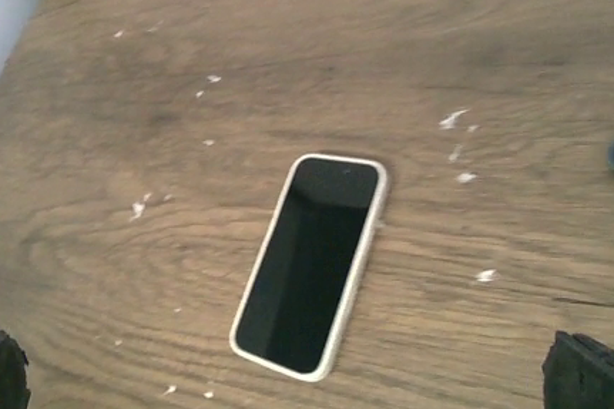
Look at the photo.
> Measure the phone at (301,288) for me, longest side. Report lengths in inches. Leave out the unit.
6.0
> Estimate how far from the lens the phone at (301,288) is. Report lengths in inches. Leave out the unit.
14.5
